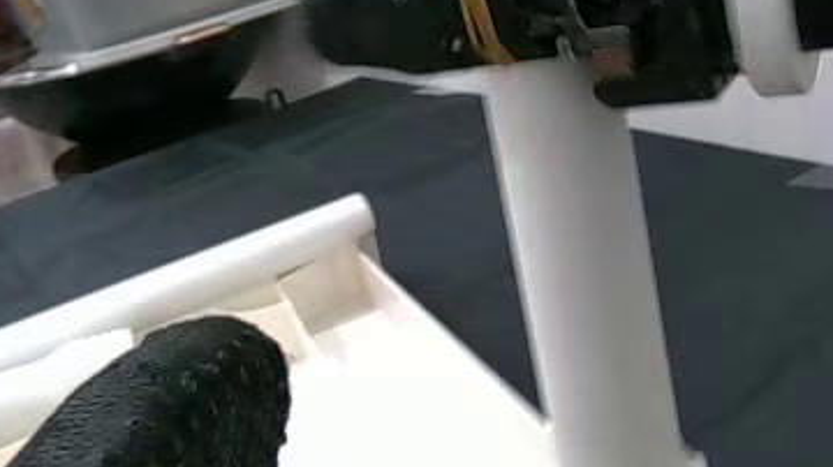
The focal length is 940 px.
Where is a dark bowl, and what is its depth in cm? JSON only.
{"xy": [163, 93], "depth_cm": 95.5}
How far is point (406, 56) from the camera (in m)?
0.198
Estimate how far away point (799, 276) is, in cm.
45.6
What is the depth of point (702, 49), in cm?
18.2
